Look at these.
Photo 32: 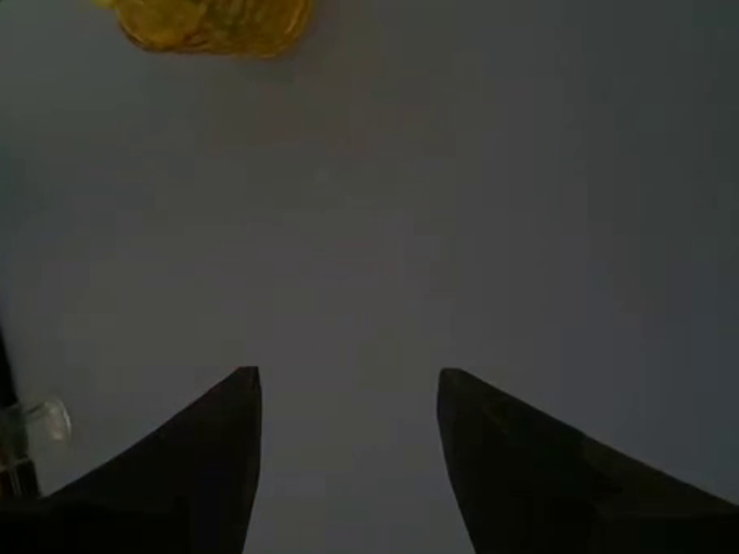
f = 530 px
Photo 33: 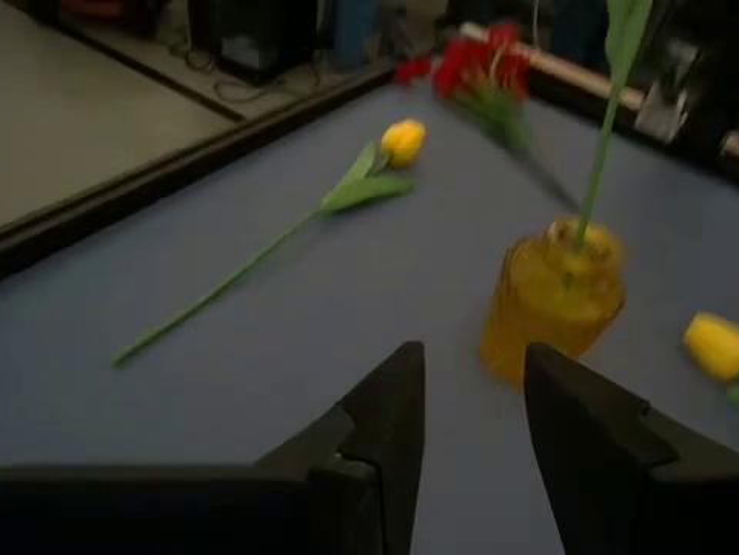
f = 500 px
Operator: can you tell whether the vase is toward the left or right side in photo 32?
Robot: left
